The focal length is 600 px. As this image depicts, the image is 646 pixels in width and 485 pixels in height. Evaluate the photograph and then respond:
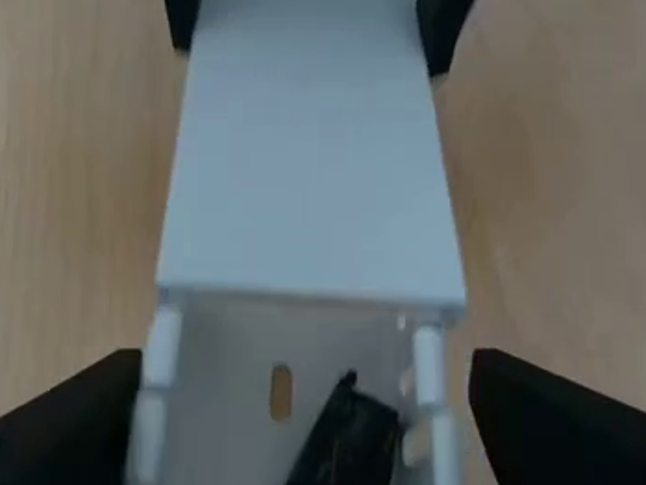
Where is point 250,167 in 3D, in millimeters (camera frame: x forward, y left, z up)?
(105, 13, 13)

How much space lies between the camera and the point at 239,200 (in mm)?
100

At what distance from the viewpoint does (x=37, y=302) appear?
0.443ft

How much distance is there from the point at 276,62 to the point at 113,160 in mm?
62

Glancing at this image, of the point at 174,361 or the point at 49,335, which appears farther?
the point at 49,335

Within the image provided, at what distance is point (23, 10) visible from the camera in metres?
0.181

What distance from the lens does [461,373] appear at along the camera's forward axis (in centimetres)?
14.0

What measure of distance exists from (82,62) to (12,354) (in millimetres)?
91

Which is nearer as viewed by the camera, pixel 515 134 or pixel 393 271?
pixel 393 271

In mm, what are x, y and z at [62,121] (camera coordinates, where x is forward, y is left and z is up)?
(162, 73, 34)

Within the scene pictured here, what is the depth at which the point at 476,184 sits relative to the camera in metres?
0.169

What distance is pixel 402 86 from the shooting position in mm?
122

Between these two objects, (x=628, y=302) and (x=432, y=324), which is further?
(x=628, y=302)

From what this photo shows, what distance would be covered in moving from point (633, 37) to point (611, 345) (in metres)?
0.114

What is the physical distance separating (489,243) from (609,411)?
0.266 feet

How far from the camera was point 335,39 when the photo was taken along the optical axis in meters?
0.128

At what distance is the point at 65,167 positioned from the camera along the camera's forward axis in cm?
15.5

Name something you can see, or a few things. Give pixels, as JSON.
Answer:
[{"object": "slotted channel", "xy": [302, 393]}]
